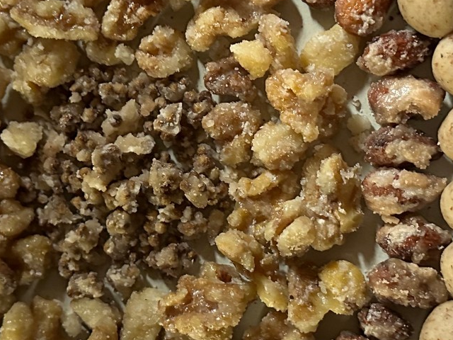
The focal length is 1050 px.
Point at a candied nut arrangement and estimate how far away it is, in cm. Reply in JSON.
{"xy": [151, 170], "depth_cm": 34.6}
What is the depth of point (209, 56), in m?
0.350
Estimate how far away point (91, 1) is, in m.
0.348
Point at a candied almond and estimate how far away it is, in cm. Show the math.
Pixel: (407, 284)
Opposite edges: (368, 275), (448, 293)
Size in pixels = sqrt((448 - 368)^2 + (293 - 275)^2) = 82 px
Physical size: about 2.6 cm
Distance from the camera = focal length * physical size / size in pixels = 1050 * 2.6 / 82 = 33.3 cm
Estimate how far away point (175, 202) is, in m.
0.346
